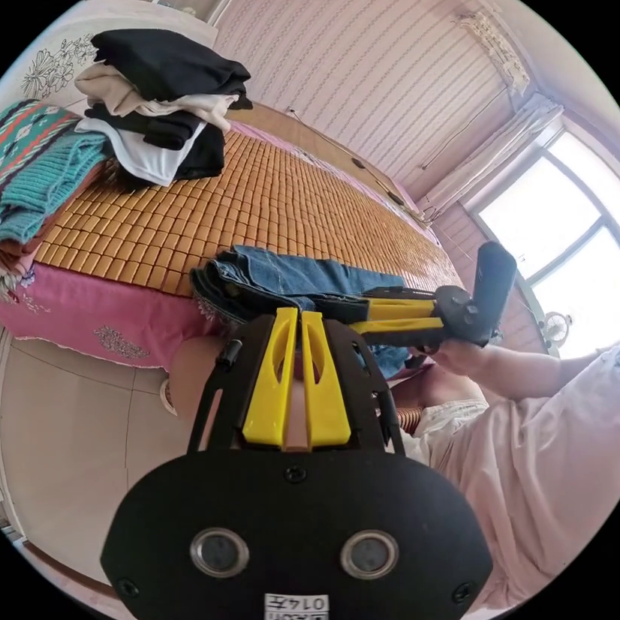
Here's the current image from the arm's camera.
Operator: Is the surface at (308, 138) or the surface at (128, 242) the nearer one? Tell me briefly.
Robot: The surface at (128, 242), I think.
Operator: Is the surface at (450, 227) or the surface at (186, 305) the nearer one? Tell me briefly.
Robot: The surface at (186, 305), I think.
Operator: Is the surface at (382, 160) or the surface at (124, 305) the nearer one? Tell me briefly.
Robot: The surface at (124, 305), I think.
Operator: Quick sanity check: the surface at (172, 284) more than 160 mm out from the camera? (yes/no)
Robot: Yes
